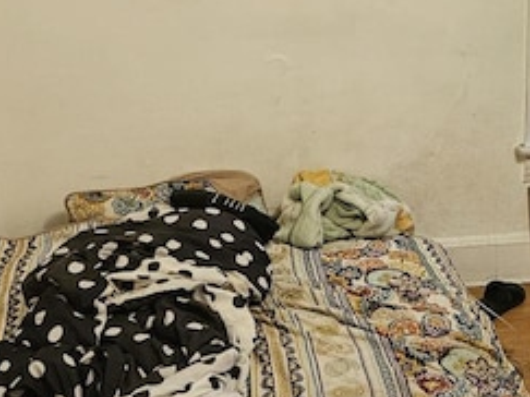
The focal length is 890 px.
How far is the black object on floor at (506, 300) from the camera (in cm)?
321.1
